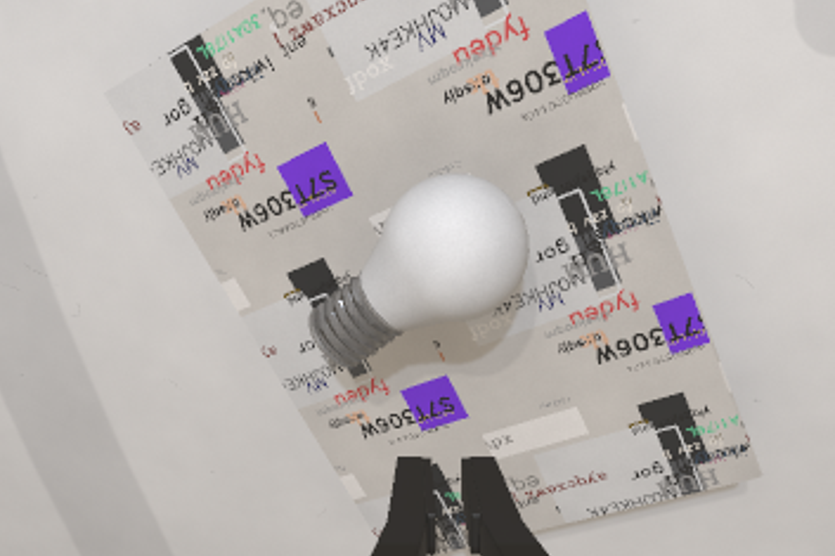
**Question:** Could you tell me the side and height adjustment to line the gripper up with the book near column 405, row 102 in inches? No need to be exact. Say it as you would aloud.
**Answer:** left: zero inches; up: three inches

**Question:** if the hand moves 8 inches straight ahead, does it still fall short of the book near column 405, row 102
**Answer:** no

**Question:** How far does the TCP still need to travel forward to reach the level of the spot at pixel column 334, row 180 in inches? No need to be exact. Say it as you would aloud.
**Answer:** four inches

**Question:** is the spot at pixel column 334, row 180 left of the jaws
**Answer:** yes

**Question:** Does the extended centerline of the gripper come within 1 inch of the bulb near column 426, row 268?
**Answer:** no

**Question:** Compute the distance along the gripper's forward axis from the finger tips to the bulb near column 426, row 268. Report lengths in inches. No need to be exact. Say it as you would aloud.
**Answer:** two inches

